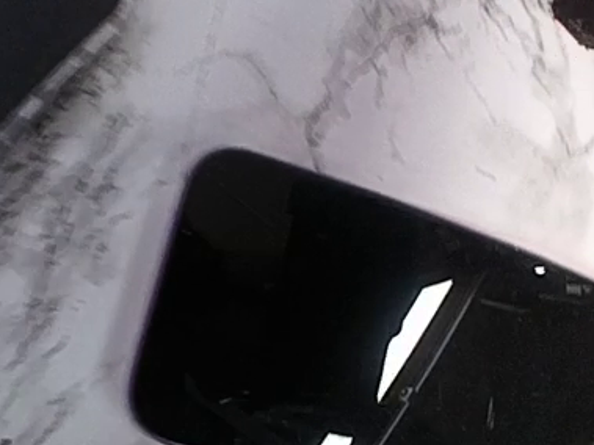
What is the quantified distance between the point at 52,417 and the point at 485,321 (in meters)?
0.119

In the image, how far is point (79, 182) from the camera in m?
0.137

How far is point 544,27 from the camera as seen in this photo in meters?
0.196

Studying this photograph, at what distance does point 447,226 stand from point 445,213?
0.012m

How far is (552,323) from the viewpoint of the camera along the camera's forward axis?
0.146 meters

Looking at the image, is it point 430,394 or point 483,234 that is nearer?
point 430,394

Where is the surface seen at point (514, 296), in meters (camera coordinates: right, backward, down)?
(0.064, -0.146, 0.020)

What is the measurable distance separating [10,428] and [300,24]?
14.9 centimetres

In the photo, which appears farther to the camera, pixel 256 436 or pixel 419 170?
pixel 419 170

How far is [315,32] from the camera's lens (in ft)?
0.551

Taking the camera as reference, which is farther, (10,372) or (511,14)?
(511,14)

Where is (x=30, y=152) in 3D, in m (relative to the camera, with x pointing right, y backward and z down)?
(-0.075, -0.136, -0.022)

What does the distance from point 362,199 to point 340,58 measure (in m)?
0.055

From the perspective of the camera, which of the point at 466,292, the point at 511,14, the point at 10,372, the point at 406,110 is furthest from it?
the point at 511,14

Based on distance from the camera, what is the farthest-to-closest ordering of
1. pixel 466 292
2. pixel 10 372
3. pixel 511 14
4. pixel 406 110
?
pixel 511 14, pixel 406 110, pixel 466 292, pixel 10 372

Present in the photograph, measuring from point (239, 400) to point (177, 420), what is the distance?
1.5 cm

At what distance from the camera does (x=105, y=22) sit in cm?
14.2

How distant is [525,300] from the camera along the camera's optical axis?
146 mm

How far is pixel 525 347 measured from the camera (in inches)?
5.59

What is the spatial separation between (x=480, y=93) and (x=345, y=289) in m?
0.092

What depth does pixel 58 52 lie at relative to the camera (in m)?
0.137

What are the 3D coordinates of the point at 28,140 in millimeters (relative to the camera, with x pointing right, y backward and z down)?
(-76, -137, -25)

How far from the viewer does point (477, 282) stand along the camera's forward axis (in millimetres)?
144
